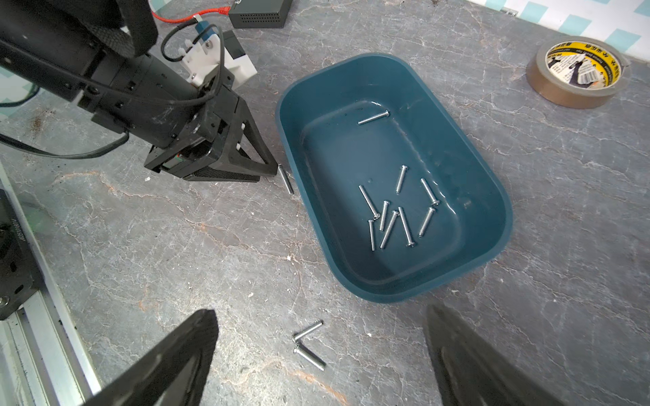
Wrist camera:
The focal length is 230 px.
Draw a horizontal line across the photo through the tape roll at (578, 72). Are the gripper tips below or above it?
below
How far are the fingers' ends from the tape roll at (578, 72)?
0.440 m
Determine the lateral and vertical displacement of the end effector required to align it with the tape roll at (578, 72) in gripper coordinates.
right: 0.334 m / up: 0.091 m
